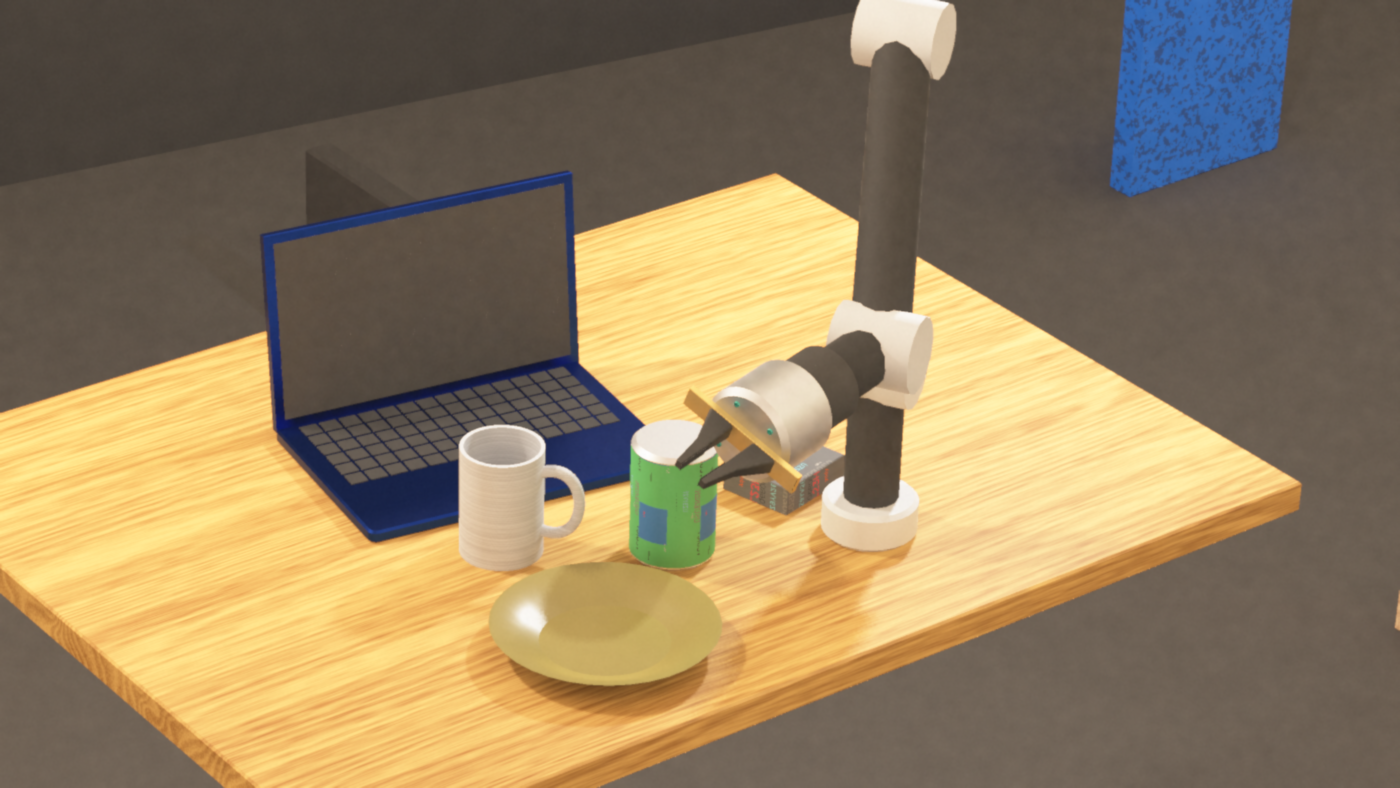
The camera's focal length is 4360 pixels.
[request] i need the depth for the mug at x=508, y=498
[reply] 3.66 m
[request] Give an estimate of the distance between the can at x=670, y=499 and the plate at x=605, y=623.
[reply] 0.12 m
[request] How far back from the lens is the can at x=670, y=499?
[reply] 3.66 m
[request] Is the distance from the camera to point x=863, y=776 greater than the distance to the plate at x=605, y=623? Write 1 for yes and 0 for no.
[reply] 1
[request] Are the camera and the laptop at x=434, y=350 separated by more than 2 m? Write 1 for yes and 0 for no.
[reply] 1
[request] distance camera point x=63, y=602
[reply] 3.62 m
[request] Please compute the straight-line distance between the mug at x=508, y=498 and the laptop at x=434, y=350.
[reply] 0.30 m
